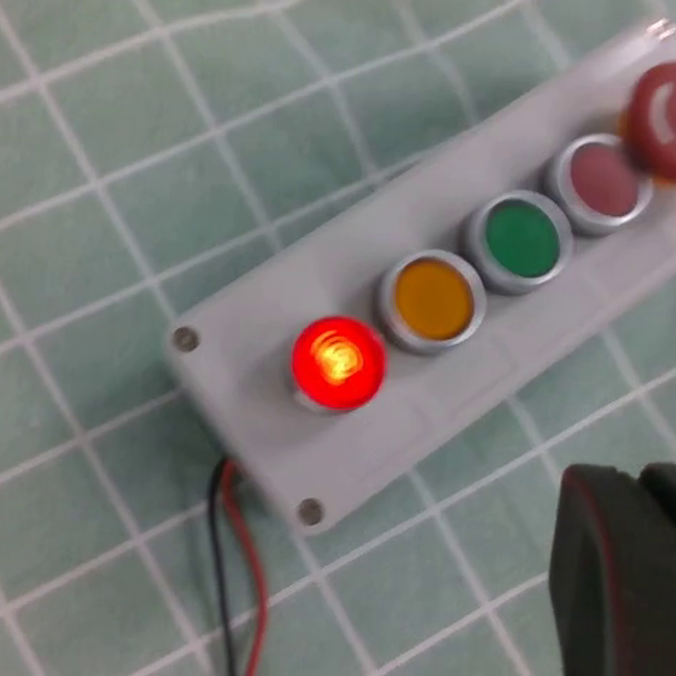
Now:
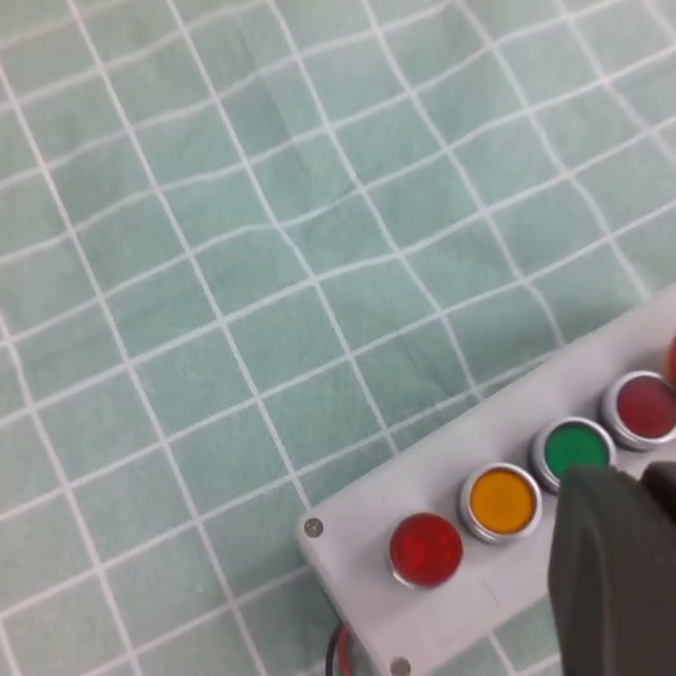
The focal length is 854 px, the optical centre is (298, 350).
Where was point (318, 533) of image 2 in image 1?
[193, 347]
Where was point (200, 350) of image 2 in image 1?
[14, 116]
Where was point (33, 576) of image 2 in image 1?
out of view
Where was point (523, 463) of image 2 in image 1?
[456, 251]
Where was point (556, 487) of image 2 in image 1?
[493, 280]
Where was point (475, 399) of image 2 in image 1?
[372, 189]
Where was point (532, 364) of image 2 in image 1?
[438, 146]
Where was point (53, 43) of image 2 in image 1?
out of view
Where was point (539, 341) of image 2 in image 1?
[448, 120]
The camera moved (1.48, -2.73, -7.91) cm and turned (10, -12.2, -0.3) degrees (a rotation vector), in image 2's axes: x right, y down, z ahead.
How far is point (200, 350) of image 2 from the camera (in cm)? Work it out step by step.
Match in image 1: (14, 116)
Lens distortion: small
With the camera's turn undone = (14, 116) rotated by (-10, 12.2, 0.3) degrees = (212, 277)
Parallax in y = 277 - 350 = -73 px
Pixels from centre = 277 - 350 = -73 px
Depth = (focal length · move down - pixels from centre · move ahead) / parallax = (854 · (-2.73) - (-73) · (-7.91)) / (-73) = (-2331.42 - 577.43) / (-73) = -2908.85 / (-73) = 39.8 cm
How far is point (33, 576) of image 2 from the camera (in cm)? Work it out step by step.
Match in image 1: out of view, so can't triangulate
Depth ≈ 38.1 cm
